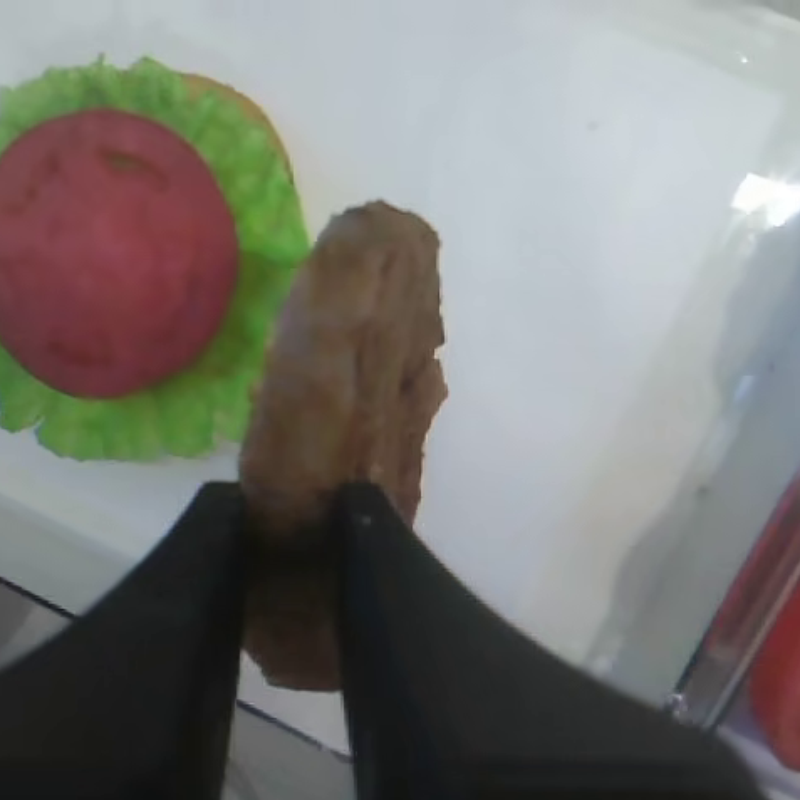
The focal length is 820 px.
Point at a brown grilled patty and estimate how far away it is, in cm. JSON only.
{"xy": [346, 405], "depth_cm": 11.6}
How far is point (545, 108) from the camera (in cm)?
24.2
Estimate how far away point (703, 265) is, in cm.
23.9
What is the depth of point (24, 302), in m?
0.252
